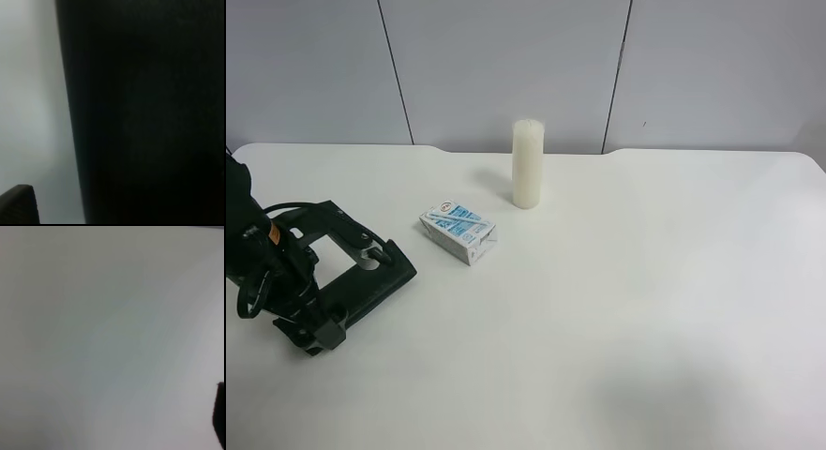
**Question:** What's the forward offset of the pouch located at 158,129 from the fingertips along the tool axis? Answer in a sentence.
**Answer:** The pouch located at 158,129 is 0.4 inches ahead.

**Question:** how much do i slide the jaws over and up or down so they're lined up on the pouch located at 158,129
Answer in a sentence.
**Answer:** Move the gripper 0.2 inches left and 1.0 inches up.

